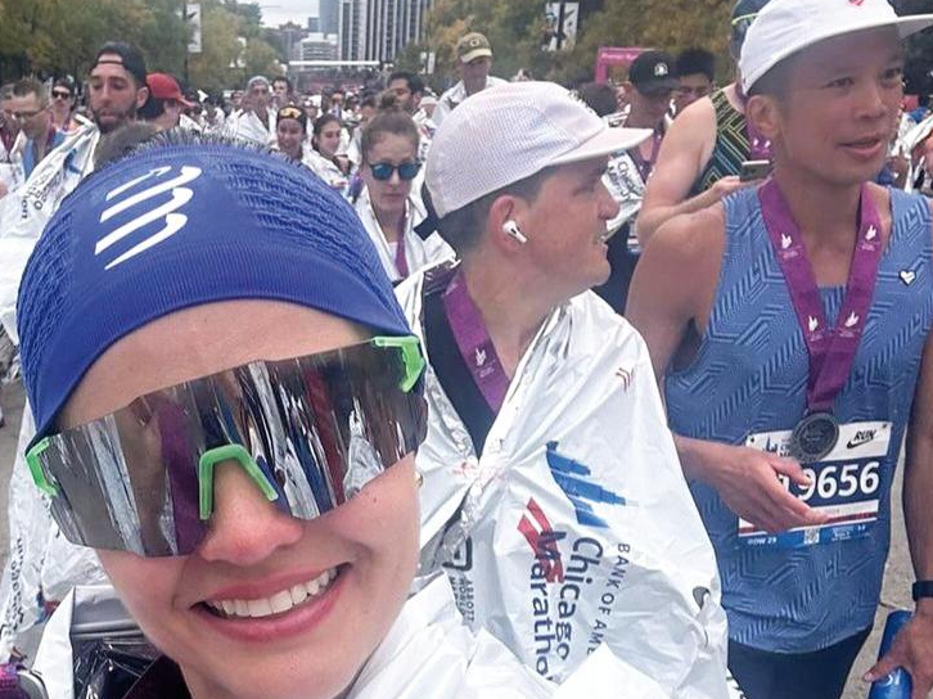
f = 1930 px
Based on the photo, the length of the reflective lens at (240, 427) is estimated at 12cm.
